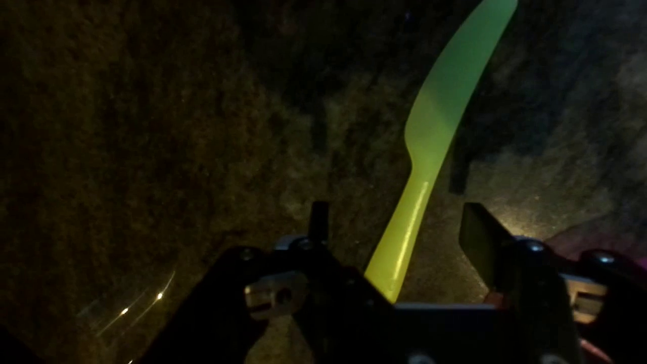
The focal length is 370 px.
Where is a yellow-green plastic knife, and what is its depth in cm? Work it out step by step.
Position in the image: (446, 92)
Opposite edges: (405, 131), (448, 148)
Span in pixels = sqrt((448 - 405)^2 + (148 - 131)^2) = 46 px
Real span ≈ 2.2 cm
Depth = focal length * real span / span in pixels = 370 * 2.2 / 46 = 17.7 cm
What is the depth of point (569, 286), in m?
0.110
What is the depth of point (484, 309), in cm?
9.6
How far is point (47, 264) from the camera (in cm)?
30.5
